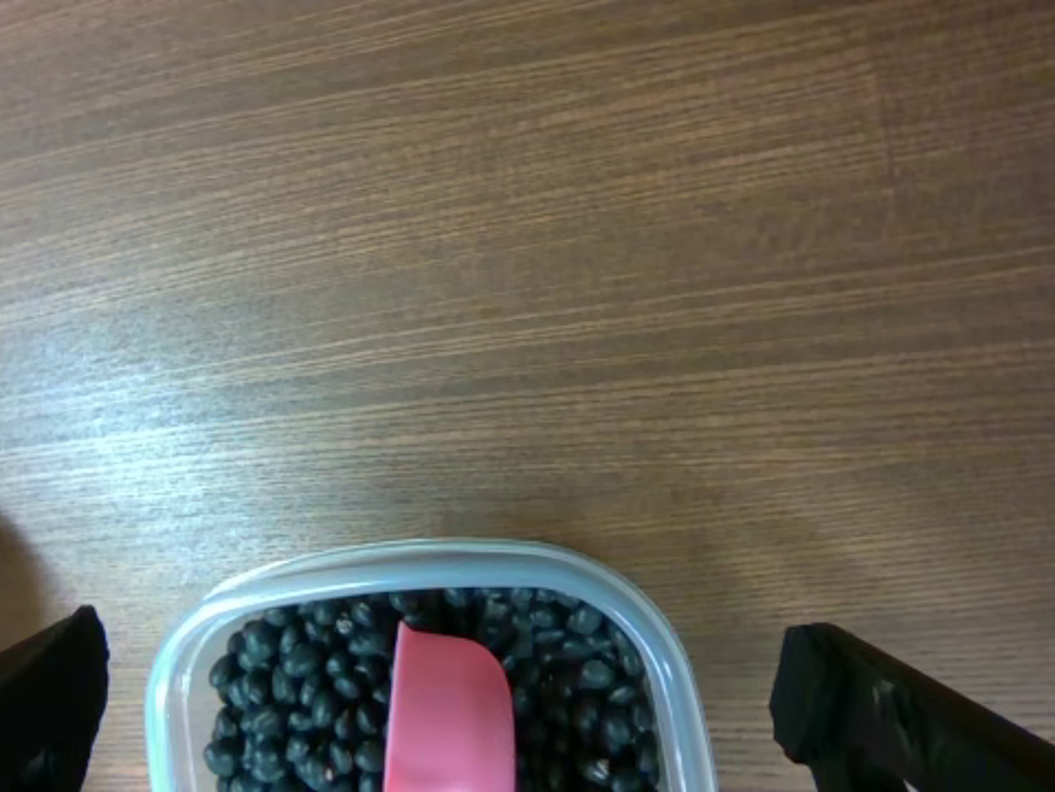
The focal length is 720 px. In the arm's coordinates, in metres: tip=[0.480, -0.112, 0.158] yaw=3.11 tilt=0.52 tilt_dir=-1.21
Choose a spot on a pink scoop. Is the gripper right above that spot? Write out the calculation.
Pink scoop: pixel (451, 700)
Going straight down, the gripper lands at: (534, 542)
Offset right in the picture ≈ -0.023 m
Offset up in the picture ≈ -0.044 m
Picture right, in the arm's axes = (cos(yaw), sin(yaw)) = (cos(3.11), sin(3.11)) = (-1.000, 0.032)
Picture up, in the arm's axes = (-sin(yaw), cos(yaw)) = (-0.032, -1.000)
Move = offset right × picture right + offset up × picture up = -0.023 × (-1.000, 0.032) + (-0.044) × (-0.032, -1.000) = (0.024, 0.043) m
New position = tip + move = (0.480, -0.112) + (0.024, 0.043) = (0.504, -0.069) m
Length of the move = √(0.024² + 0.043²) = 0.049 m
Lined up (within 0.02 m)? 0.049 ≥ 0.02, so no
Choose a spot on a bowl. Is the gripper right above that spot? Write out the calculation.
Bowl: pixel (427, 562)
Going straight down, the gripper lands at: (534, 542)
Offset right in the picture ≈ -0.029 m
Offset up in the picture ≈ -0.006 m
Picture right, in the arm's axes = (cos(yaw), sin(yaw)) = (cos(3.11), sin(3.11)) = (-1.000, 0.032)
Picture up, in the arm's axes = (-sin(yaw), cos(yaw)) = (-0.032, -1.000)
Move = offset right × picture right + offset up × picture up = -0.029 × (-1.000, 0.032) + (-0.006) × (-0.032, -1.000) = (0.029, 0.005) m
New position = tip + move = (0.480, -0.112) + (0.029, 0.005) = (0.509, -0.107) m
Length of the move = √(0.029² + 0.005²) = 0.029 m
Lined up (within 0.02 m)? 0.029 ≥ 0.02, so no
